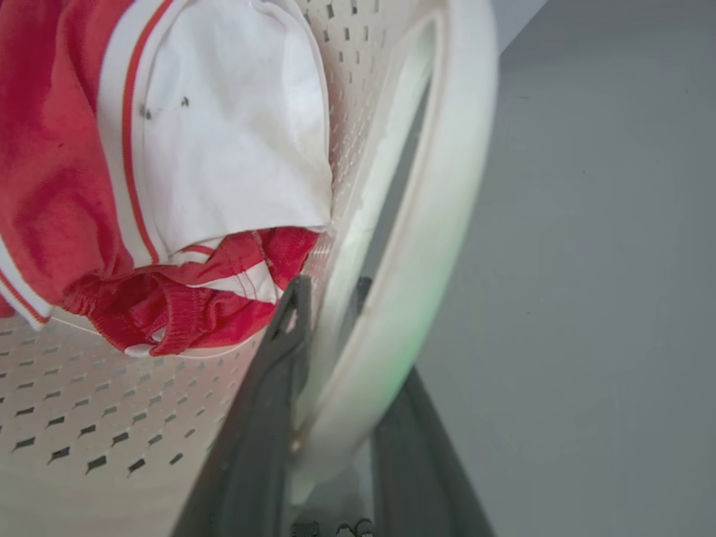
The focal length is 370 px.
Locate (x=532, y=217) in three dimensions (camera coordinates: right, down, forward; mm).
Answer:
(203, -60, 447)

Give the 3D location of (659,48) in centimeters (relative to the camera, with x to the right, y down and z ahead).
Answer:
(39.1, -28.5, 48.5)

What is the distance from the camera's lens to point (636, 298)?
0.448 meters

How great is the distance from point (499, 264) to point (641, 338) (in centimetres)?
18.3

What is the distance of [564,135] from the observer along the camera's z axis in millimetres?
467

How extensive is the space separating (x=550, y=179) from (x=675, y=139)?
0.607 feet

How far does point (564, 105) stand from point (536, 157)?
0.079m

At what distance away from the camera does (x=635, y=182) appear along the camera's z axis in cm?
47.4

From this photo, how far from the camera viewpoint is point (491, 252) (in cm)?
43.0

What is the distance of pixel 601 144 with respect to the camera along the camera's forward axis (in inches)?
18.56

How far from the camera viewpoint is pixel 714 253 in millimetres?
480

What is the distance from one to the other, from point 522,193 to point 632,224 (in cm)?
14.3

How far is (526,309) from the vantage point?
42.3cm

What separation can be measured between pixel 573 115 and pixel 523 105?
0.066 m

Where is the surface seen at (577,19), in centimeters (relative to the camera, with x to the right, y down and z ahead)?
(27.8, -31.6, 47.3)

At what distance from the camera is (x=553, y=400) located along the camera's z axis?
1.350ft

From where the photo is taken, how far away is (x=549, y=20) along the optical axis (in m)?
0.468

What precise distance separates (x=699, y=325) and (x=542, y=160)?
0.265m
